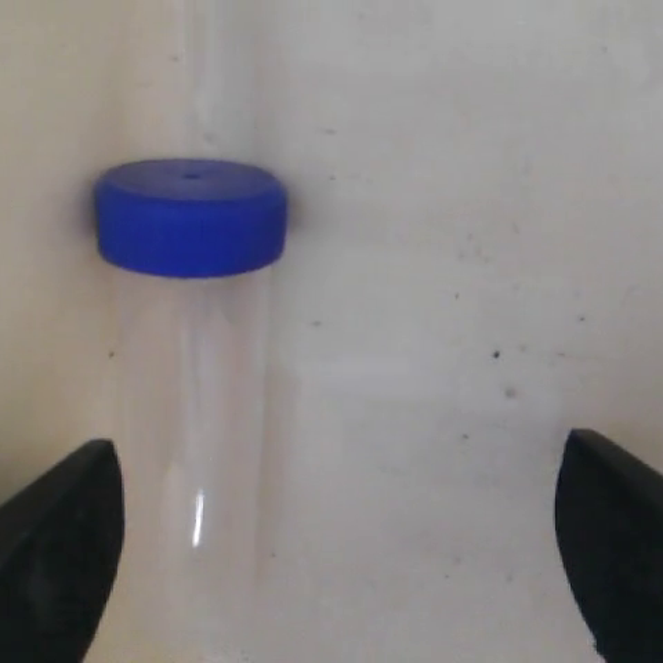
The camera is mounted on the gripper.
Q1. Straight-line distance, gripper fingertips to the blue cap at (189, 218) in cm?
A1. 5 cm.

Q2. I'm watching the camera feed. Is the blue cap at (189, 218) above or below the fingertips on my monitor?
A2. Above.

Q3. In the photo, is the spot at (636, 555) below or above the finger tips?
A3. Below.

